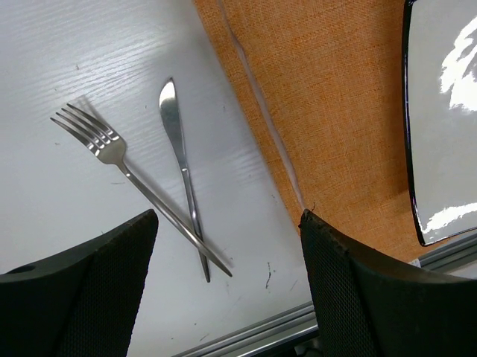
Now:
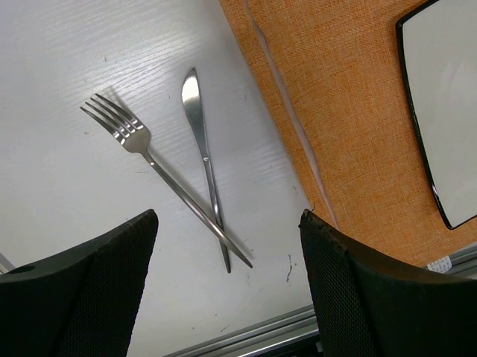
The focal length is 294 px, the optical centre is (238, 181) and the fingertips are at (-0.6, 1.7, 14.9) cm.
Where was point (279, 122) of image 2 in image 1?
[258, 133]
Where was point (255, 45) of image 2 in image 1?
[233, 57]
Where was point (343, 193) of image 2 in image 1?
[320, 202]
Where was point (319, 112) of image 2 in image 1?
[296, 123]
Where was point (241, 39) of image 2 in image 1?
[220, 51]
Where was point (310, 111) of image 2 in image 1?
[288, 123]
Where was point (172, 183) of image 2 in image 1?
[149, 195]
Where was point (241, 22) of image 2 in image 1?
[219, 34]
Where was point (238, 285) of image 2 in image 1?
[217, 294]
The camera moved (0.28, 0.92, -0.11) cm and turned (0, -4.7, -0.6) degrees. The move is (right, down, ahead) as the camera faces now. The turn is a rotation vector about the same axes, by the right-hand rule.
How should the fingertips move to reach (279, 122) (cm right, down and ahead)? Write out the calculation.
Same point in image 1: (258, 133)
Lens distortion: small
With the camera's turn undone = (258, 133) rotated by (0, 4.7, 0.6) degrees = (283, 133)
Parallax in y = 133 - 122 = 11 px
Pixels from centre = 133 - 181 = -48 px
Depth = (focal length * move down - pixels from centre * move ahead) / parallax = (294 * 0.92 - (-48) * (-0.11)) / 11 = (270.48 - 5.28) / 11 = 265.2 / 11 = 24.1 cm
Right of the camera = (x - centre x) * depth / focal length = (279 - 238) * 24.1 / 294 = 3.4 cm
Down from the camera = (y - centre y) * depth / focal length = (122 - 181) * 24.1 / 294 = -4.8 cm
From the fingertips = (right, down, depth) - fingertips = (3.4, -4.8, 24.1) - (-0.6, 1.7, 14.9) = (4.0, -6.5, 9.2) cm
Between the fingers? no
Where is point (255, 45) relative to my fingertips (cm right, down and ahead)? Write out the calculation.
Same point in image 1: (233, 57)
Lens distortion: small
With the camera's turn undone = (233, 57) rotated by (0, 4.7, 0.6) degrees = (258, 57)
Parallax in y = 57 - 45 = 12 px
Pixels from centre = 57 - 181 = -124 px
Depth = (focal length * move down - pixels from centre * move ahead) / parallax = (294 * 0.92 - (-124) * (-0.11)) / 12 = (270.48 - 13.64) / 12 = 256.84 / 12 = 21.4 cm
Right of the camera = (x - centre x) * depth / focal length = (255 - 238) * 21.4 / 294 = 1.2 cm
Down from the camera = (y - centre y) * depth / focal length = (45 - 181) * 21.4 / 294 = -9.9 cm
From the fingertips = (right, down, depth) - fingertips = (1.2, -9.9, 21.4) - (-0.6, 1.7, 14.9) = (1.8, -11.6, 6.5) cm
Between the fingers? no
